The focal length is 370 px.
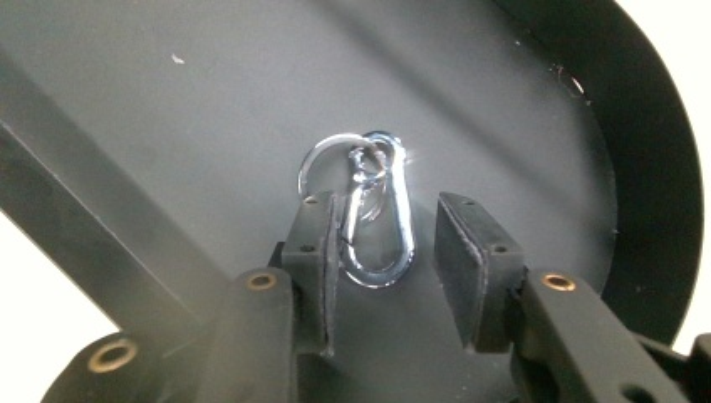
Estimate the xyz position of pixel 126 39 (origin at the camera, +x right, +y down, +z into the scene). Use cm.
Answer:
(-7.8, -5.5, 12.4)

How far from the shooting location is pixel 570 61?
0.124 m

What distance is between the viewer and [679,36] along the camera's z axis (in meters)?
0.129

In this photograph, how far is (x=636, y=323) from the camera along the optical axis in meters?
0.106

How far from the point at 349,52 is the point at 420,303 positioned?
89 mm

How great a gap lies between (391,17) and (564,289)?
0.105 meters

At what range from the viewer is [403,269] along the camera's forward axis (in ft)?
0.398

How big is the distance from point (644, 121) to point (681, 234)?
0.114 feet

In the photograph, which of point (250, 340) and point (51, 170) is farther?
point (51, 170)

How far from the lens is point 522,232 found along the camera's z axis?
0.124m

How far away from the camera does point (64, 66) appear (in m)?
0.123

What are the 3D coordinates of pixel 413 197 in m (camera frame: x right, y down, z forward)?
(0.019, -0.001, 0.120)

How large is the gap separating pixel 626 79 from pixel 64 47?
0.183 meters

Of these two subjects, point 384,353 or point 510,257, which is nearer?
point 510,257

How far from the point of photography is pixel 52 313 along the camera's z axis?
11.6cm

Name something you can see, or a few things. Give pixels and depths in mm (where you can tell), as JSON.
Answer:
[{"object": "small key ring", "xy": [331, 160]}, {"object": "silver carabiner clip", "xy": [381, 227], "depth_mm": 111}, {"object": "tray floor", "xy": [210, 101], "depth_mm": 123}]

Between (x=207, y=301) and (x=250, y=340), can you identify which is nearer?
(x=250, y=340)

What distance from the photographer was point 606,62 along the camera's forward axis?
11.4cm
